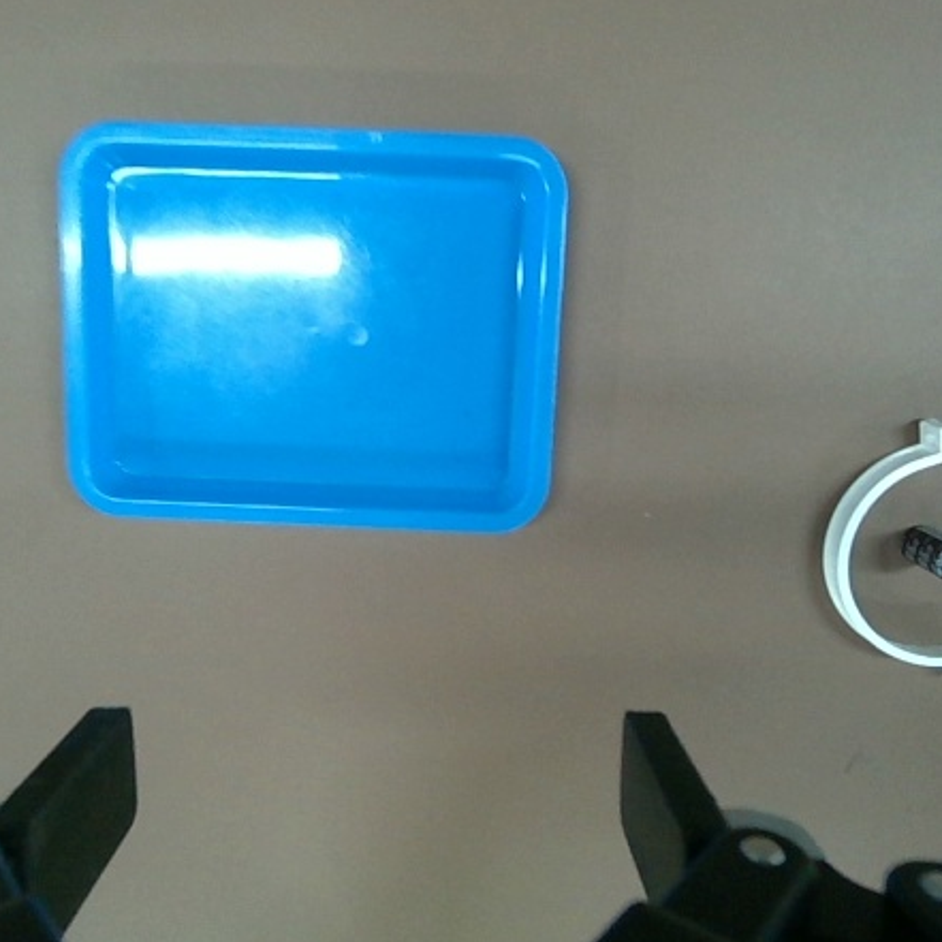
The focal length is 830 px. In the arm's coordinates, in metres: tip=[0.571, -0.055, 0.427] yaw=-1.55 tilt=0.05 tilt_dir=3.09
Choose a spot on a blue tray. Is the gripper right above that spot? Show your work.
Blue tray: pixel (310, 317)
Going straight down, the gripper lands at: (418, 450)
Error right in the picture ≈ -0.073 m
Error up in the picture ≈ 0.096 m
Picture right, in the arm's axes = (cos(yaw), sin(yaw)) = (cos(-1.55), sin(-1.55)) = (0.021, -1.000)
Picture up, in the arm's axes = (-sin(yaw), cos(yaw)) = (1.000, 0.021)
Move = error right × picture right + error up × picture up = -0.073 × (0.021, -1.000) + 0.096 × (1.000, 0.021) = (0.094, 0.075) m
Target = tip + move = (0.571, -0.055) + (0.094, 0.075) = (0.665, 0.020) m
Distance to move = √(0.094² + 0.075²) = 0.120 m
Lined up (within 0.02 m)? 0.120 ≥ 0.02, so no
